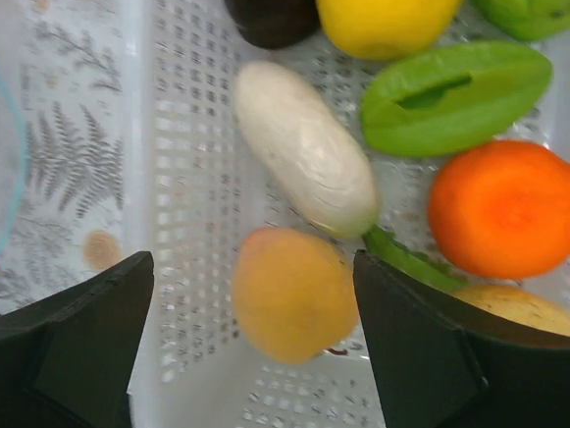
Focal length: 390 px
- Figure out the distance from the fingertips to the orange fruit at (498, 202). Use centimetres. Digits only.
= 12.9
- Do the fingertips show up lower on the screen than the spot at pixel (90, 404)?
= no
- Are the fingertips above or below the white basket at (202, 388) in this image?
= above
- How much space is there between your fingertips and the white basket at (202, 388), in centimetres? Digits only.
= 14.0
